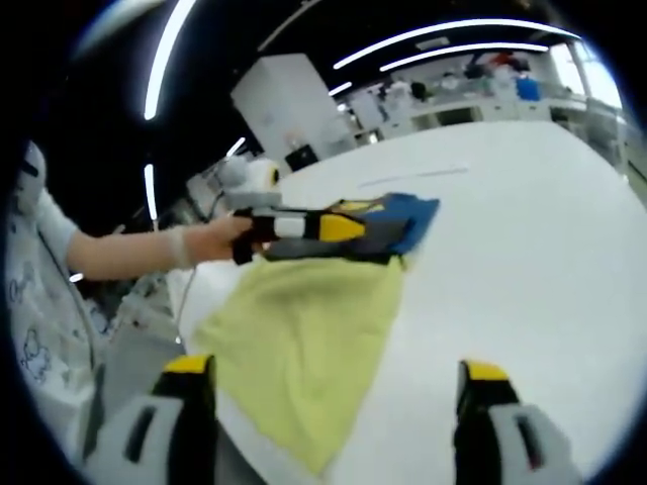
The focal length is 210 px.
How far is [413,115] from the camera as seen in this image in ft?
6.03

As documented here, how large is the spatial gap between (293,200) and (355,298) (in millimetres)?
620

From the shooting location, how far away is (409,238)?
26.3 cm

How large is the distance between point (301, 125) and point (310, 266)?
2.75 m

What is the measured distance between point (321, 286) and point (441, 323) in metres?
0.16

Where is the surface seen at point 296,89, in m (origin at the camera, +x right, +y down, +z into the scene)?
(-0.500, -2.360, 2.189)

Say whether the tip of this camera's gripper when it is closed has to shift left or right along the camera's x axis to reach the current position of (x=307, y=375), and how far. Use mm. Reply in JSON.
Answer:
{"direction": "left", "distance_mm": 36}

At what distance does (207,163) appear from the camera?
400.8 centimetres

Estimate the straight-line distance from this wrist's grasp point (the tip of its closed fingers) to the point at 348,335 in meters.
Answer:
0.08

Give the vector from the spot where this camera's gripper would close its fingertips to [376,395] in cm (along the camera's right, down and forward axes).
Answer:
(2.4, 5.4, 1.6)

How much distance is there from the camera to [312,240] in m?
0.40

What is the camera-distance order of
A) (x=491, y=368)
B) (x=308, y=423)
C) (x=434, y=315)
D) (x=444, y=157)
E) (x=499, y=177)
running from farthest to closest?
(x=444, y=157) → (x=499, y=177) → (x=434, y=315) → (x=308, y=423) → (x=491, y=368)

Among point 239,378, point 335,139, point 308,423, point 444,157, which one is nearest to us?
point 308,423

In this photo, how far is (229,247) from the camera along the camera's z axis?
0.27 m

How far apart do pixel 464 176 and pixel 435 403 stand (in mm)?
396

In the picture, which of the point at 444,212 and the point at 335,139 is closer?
the point at 444,212

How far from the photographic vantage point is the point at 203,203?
4568 millimetres

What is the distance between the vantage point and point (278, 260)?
1.350 ft

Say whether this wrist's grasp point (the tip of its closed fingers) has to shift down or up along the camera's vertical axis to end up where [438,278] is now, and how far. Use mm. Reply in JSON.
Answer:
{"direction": "up", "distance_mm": 36}

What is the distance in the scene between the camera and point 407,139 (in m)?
0.79

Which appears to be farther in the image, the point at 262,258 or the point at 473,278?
the point at 262,258

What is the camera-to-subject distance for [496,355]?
0.12 metres

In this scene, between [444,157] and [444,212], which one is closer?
[444,212]

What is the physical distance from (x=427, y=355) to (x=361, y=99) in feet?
8.60

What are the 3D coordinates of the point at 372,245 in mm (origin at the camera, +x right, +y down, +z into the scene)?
(55, -21, 292)

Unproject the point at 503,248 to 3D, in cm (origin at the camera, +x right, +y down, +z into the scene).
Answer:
(19.2, -1.4, 18.1)

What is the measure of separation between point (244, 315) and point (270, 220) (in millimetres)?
172
